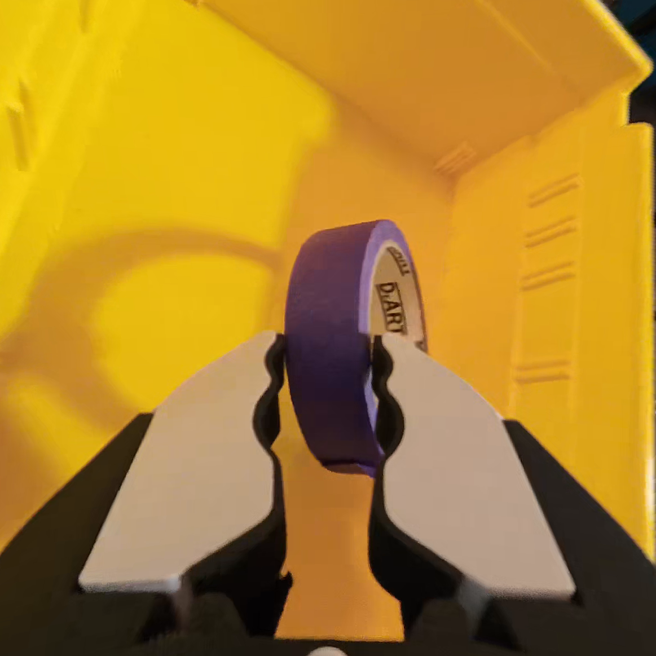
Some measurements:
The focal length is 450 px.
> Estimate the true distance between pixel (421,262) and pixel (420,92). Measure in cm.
Around 8.4 cm
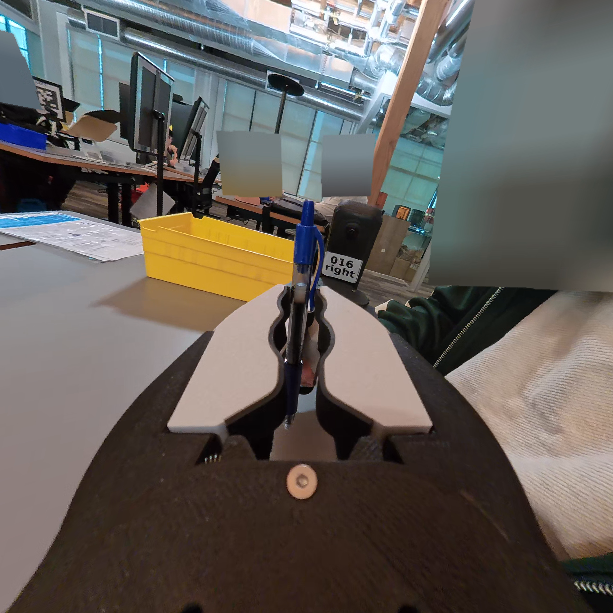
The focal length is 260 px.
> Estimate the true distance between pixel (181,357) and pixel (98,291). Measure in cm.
Around 41.9 cm
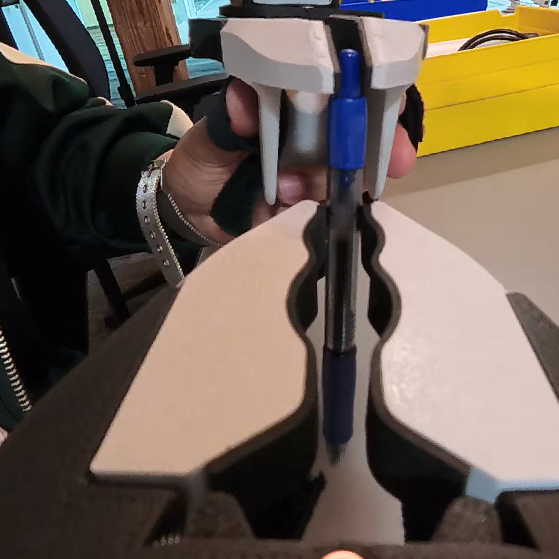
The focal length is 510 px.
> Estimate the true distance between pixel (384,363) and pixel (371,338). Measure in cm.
Around 22.1 cm
